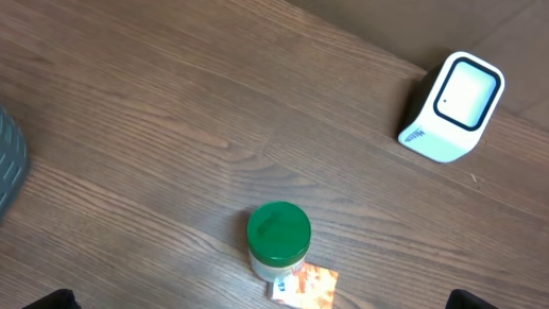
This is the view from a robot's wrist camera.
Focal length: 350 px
The span of the orange packet at x=303, y=291 from edge to edge is three inches.
The distance of the orange packet at x=303, y=291 from the green-lidded jar at x=279, y=224 is about four inches.
